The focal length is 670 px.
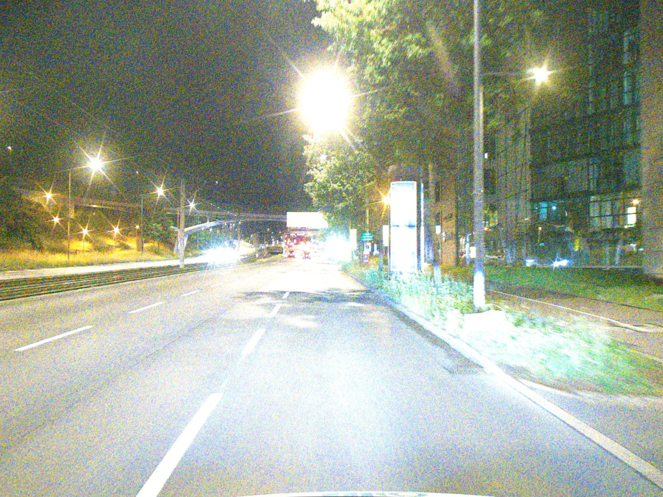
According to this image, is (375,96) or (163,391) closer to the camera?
(163,391)

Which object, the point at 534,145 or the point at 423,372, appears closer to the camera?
the point at 423,372

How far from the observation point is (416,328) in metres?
13.6

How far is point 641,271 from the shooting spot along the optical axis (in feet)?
89.8

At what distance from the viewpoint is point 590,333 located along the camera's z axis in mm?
9267

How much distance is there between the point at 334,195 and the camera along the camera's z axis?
54.3 meters

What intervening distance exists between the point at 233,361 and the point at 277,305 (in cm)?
920

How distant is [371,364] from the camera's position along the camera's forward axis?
905 centimetres

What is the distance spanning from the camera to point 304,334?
12.0m

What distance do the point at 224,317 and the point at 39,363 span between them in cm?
640

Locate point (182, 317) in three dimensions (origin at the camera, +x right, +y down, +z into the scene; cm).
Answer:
(-325, 144, 1470)

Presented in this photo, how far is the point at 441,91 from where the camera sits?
19139 millimetres

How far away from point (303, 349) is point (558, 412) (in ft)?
15.5

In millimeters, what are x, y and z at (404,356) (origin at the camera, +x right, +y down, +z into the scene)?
(1053, 1492, 9648)

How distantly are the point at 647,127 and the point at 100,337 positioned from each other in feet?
78.5

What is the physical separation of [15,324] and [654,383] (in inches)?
424

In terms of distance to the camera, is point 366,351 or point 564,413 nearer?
point 564,413

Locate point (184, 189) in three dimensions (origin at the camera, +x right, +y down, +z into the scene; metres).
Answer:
(-12.24, -4.70, 55.72)

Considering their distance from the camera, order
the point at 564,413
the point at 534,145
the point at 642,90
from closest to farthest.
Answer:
the point at 564,413
the point at 642,90
the point at 534,145

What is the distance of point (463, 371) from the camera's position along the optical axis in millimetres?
8534

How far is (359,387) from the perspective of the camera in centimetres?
744

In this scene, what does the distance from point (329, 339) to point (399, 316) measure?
15.8 feet

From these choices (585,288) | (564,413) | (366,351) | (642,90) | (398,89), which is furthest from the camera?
(642,90)
